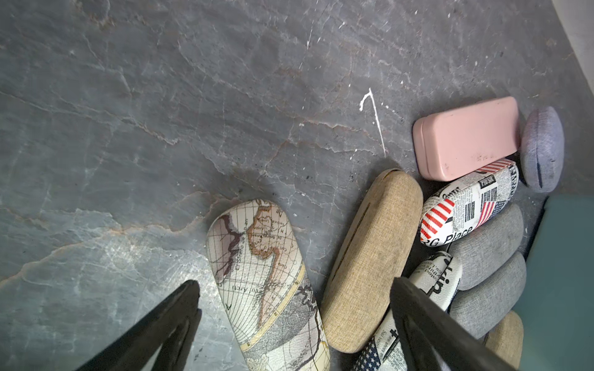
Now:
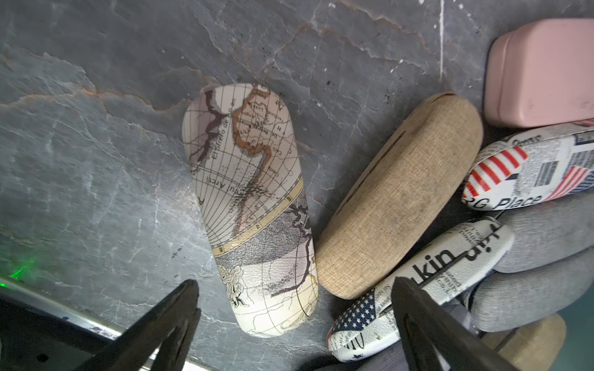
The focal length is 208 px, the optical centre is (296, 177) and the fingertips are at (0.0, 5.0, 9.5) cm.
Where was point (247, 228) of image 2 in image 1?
[267, 318]
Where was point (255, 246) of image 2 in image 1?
[275, 331]
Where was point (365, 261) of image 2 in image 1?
[362, 315]
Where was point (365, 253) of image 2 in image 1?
[361, 309]
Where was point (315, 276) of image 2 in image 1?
[326, 341]
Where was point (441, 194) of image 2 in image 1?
[405, 246]
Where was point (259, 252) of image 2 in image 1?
[279, 335]
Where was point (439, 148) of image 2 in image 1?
[396, 213]
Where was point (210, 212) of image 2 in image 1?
[237, 314]
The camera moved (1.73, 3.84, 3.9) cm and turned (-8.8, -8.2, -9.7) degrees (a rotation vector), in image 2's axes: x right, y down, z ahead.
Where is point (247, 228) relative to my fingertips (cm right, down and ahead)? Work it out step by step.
Same point in image 1: (267, 318)
Lens distortion: small, but non-square pixels can throw off triangulation
Depth ≈ 12.2 cm
Right of the camera ≈ -2.9 cm
Down from the camera ≈ 2.8 cm
From the fingertips = (right, down, depth) - fingertips = (-2.9, 2.8, 12.2) - (0.0, 5.0, 9.5) = (-2.9, -2.2, 2.7) cm
Is that point where the fingertips would close? no
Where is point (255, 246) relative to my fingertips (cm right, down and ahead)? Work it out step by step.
Same point in image 1: (275, 331)
Lens distortion: small, but non-square pixels can throw off triangulation
Depth ≈ 12.6 cm
Right of the camera ≈ -2.5 cm
Down from the camera ≈ 3.9 cm
From the fingertips = (right, down, depth) - fingertips = (-2.5, 3.9, 12.6) - (0.0, 5.0, 9.5) = (-2.5, -1.1, 3.1) cm
Is that point where the fingertips would close? no
